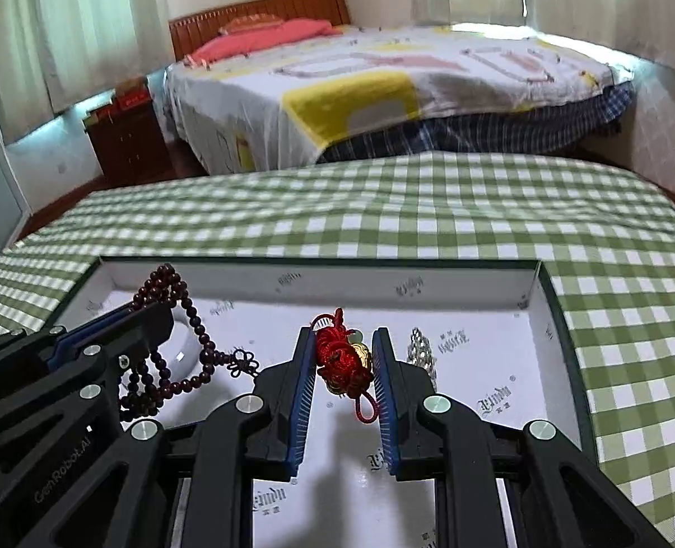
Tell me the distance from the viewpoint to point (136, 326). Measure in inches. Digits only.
4.8

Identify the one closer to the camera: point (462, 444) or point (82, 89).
point (462, 444)

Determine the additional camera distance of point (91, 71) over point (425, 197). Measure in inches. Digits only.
46.1

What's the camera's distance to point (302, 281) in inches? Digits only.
8.3

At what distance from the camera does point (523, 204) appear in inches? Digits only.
12.0

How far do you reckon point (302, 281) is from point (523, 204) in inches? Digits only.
9.3

